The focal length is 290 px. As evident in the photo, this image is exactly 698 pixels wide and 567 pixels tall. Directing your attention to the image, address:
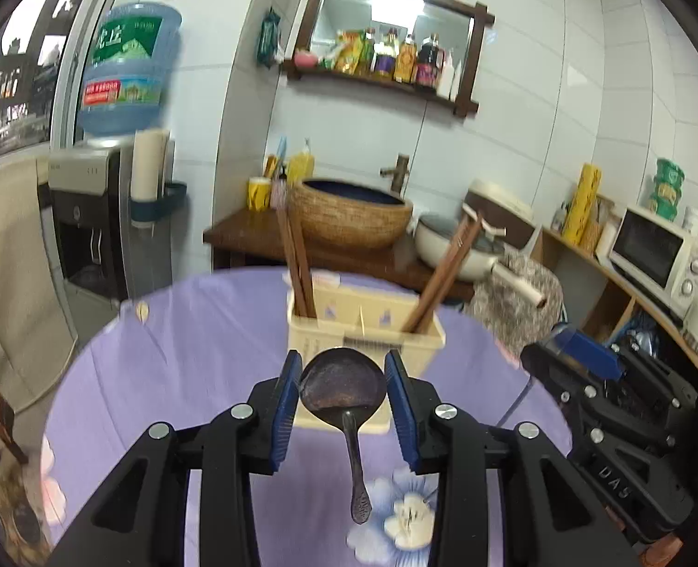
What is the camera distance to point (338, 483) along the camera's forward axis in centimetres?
24.3

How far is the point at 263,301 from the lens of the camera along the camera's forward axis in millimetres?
488

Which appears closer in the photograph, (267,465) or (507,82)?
(267,465)

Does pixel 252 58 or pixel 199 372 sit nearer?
pixel 199 372

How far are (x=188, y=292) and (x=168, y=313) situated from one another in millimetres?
65

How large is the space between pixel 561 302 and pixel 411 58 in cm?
100.4

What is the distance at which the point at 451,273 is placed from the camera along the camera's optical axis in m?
0.28

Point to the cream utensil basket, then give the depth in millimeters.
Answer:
(366, 336), 232 millimeters

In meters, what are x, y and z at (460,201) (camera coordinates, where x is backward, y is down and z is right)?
(-1.099, -0.344, 0.471)

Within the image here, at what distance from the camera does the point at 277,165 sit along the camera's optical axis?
3.306 feet

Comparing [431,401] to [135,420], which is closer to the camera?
[431,401]

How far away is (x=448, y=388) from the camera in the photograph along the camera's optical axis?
39.6cm

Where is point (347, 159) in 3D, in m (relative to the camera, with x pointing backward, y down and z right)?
(-1.050, -0.489, -0.005)

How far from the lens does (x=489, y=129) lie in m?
0.94

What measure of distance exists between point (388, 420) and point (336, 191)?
855 mm

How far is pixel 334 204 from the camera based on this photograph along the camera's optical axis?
27.92 inches

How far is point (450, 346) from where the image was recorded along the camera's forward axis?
1.591 ft

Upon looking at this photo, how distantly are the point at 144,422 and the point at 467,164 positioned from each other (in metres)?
1.25
